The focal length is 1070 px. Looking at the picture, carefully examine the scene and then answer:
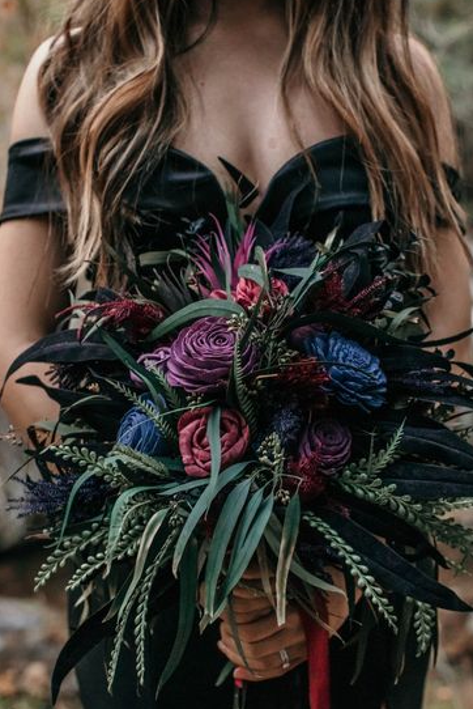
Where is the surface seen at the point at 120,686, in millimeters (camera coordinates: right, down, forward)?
(-208, 596, 1909)

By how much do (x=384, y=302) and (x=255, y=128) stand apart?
2.04ft

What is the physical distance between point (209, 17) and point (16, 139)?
1.52 ft

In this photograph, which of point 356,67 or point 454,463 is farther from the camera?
point 356,67

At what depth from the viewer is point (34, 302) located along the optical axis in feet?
6.78

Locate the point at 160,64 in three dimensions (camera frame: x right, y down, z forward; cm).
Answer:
(-14, -55, 204)

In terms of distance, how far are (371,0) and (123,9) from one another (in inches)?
19.2

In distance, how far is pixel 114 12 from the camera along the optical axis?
6.82ft

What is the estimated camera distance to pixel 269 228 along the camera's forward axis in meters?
1.97

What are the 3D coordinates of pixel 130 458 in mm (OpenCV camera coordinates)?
(-149, 145, 1492)

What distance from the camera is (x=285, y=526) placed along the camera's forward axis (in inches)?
55.7

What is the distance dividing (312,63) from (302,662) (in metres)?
1.14

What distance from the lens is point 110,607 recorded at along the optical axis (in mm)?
1557

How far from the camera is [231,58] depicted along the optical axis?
7.14 feet

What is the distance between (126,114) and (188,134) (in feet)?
0.44

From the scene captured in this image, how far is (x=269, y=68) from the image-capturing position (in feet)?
7.15

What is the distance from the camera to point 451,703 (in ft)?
15.1

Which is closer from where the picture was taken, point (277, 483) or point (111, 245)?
point (277, 483)

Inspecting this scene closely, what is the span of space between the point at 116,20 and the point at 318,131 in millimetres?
443

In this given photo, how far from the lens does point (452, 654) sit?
5.37 meters

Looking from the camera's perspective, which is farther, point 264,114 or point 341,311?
point 264,114
